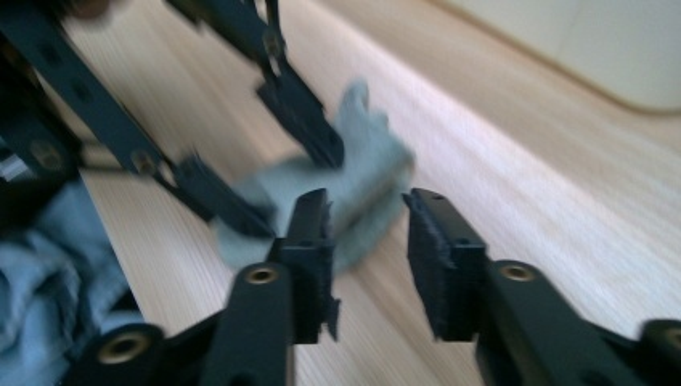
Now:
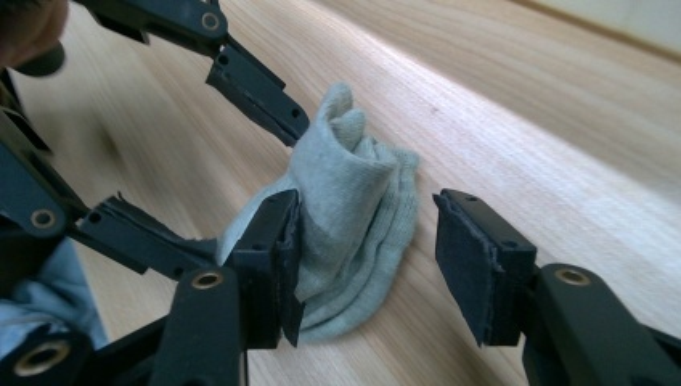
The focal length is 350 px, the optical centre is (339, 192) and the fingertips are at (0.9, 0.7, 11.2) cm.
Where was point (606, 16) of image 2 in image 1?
[546, 50]
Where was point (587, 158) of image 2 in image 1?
[522, 148]
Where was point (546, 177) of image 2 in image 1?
[493, 160]
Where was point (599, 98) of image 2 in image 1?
[535, 108]
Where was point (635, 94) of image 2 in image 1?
[559, 108]
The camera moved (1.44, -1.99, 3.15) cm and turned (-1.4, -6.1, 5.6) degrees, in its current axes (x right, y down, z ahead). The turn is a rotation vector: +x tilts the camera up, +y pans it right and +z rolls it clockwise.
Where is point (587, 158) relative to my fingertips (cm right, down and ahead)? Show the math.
Same point in image 1: (522, 148)
Lens distortion: small
Without the rotation = (522, 148) rotated by (1.4, 6.1, -5.6) degrees = (567, 115)
Disparity in y = 115 - 158 = -43 px
Pixels from centre = 115 - 192 = -77 px
Depth = (focal length * move down - pixels from centre * move ahead) / disparity = (350 * (-1.99) - (-77) * 3.15) / (-43) = (-696.5 - (-242.55)) / (-43) = -453.95 / (-43) = 10.6 cm
Right of the camera = (x - centre x) * depth / focal length = (587 - 339) * 10.6 / 350 = 7.5 cm
Down from the camera = (y - centre y) * depth / focal length = (158 - 192) * 10.6 / 350 = -1.0 cm
Offset = (right, down, depth) - fingertips = (7.5, -1.0, 10.6) - (0.9, 0.7, 11.2) = (6.6, -1.7, -0.6) cm
Between the fingers? no
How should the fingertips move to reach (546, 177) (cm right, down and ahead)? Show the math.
Same point in image 1: (493, 160)
Lens distortion: small
Without the rotation = (493, 160) rotated by (1.4, 6.1, -5.6) degrees = (536, 132)
Disparity in y = 132 - 177 = -45 px
Pixels from centre = 132 - 192 = -60 px
Depth = (focal length * move down - pixels from centre * move ahead) / disparity = (350 * (-1.99) - (-60) * 3.15) / (-45) = (-696.5 - (-189)) / (-45) = -507.5 / (-45) = 11.3 cm
Right of the camera = (x - centre x) * depth / focal length = (546 - 339) * 11.3 / 350 = 6.7 cm
Down from the camera = (y - centre y) * depth / focal length = (177 - 192) * 11.3 / 350 = -0.5 cm
Offset = (right, down, depth) - fingertips = (6.7, -0.5, 11.3) - (0.9, 0.7, 11.2) = (5.8, -1.2, 0.1) cm
Between the fingers? no
